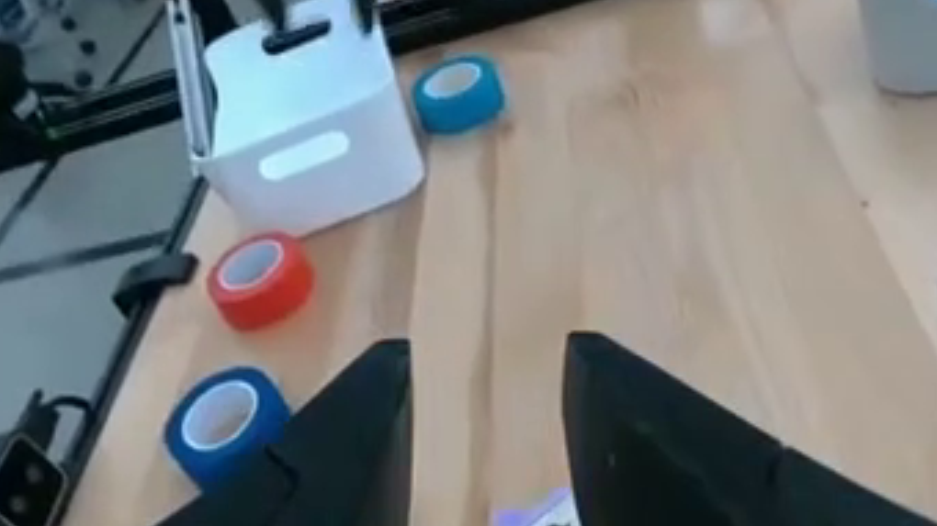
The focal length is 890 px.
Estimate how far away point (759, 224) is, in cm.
44.8
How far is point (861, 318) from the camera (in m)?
0.38
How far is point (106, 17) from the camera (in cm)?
384.1
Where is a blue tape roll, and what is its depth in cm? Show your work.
Position in the image: (232, 414)
Opposite edges: (174, 459), (270, 386)
Apparent size = √((270 − 174)² + (459 − 386)²) = 121 px
Real size ≈ 5.8 cm
Distance from the camera = focal length × real size ÷ apparent size = 890 × 5.8 ÷ 121 = 42.7 cm
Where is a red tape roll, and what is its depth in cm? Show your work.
Position in the image: (263, 276)
Opposite edges: (219, 306), (304, 255)
Apparent size = √((304 − 219)² + (306 − 255)²) = 99 px
Real size ≈ 5.8 cm
Distance from the camera = focal length × real size ÷ apparent size = 890 × 5.8 ÷ 99 = 52.1 cm
